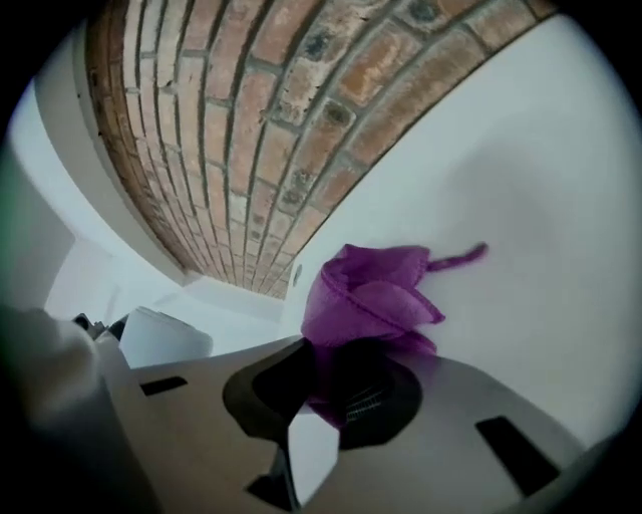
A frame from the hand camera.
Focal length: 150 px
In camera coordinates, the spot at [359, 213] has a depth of 9 in.
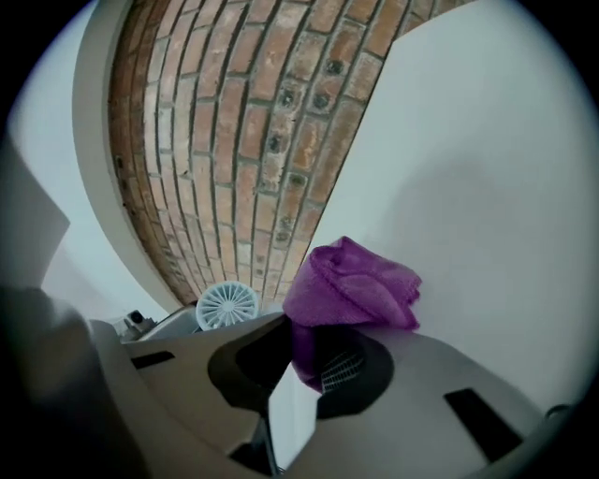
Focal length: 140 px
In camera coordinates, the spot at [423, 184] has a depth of 4 in.
